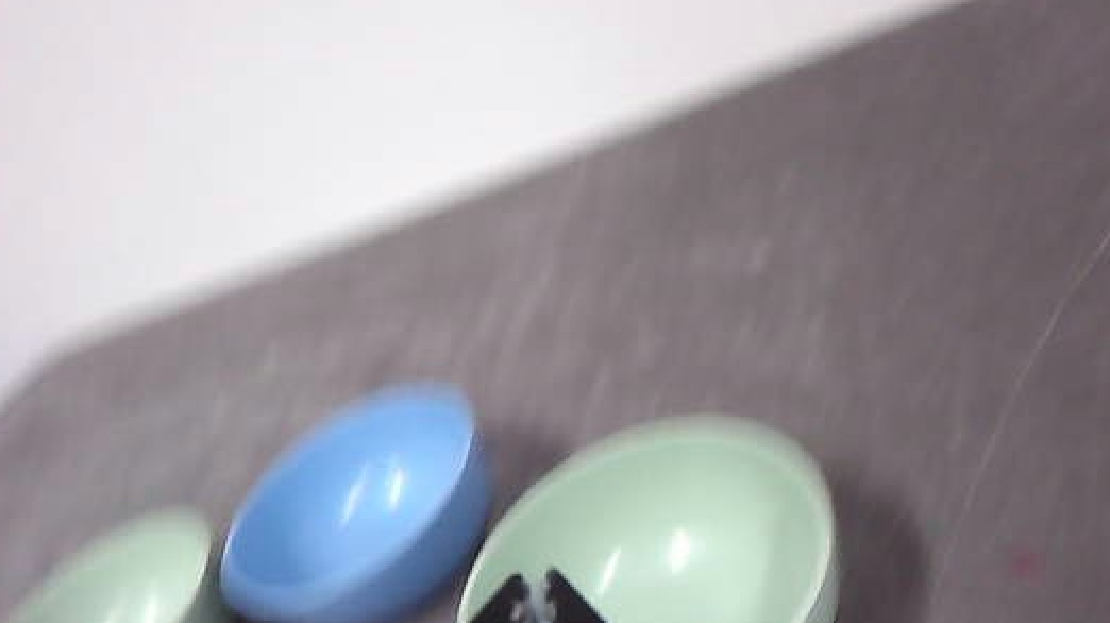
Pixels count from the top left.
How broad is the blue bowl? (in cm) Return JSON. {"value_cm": 12.9}
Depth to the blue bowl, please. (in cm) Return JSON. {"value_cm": 50.9}
